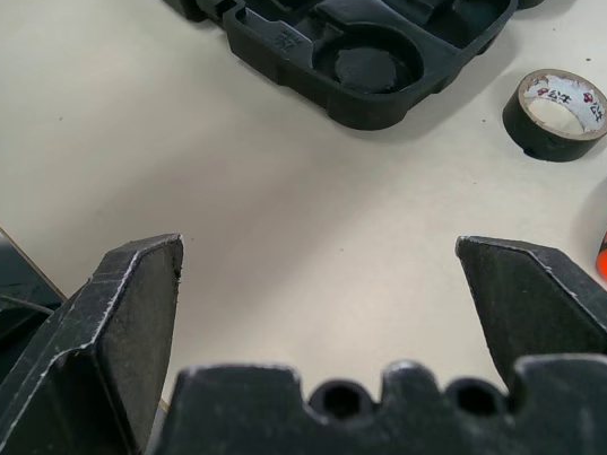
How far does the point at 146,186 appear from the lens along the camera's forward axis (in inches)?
9.20

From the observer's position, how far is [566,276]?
71mm

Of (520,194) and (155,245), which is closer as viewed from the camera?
(155,245)

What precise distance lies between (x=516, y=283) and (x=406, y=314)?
0.14 m

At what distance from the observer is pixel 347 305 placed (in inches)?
8.44

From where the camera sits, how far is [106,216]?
22.2 centimetres

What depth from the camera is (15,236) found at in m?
0.21

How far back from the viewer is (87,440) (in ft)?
0.20

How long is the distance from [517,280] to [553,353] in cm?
1.4

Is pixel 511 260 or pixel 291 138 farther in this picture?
pixel 291 138

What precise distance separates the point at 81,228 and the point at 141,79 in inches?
4.14

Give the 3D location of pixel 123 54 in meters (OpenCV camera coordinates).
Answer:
(-0.113, -0.108, 0.277)

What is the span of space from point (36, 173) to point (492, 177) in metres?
0.26

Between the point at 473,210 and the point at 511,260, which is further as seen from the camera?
the point at 473,210

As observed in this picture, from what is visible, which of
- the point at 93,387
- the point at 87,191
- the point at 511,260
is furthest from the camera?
the point at 87,191

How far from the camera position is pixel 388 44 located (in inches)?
11.40

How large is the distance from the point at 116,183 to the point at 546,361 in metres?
0.22

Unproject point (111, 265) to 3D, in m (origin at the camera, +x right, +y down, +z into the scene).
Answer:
(-0.032, 0.006, 0.073)

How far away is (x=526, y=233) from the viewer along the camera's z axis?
0.811 ft

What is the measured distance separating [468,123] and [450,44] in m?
0.05

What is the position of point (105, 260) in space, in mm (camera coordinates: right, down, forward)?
(-34, 6, 75)

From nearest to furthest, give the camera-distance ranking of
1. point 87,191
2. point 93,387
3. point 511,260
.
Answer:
point 93,387
point 511,260
point 87,191

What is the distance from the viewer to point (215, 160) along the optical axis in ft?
0.81
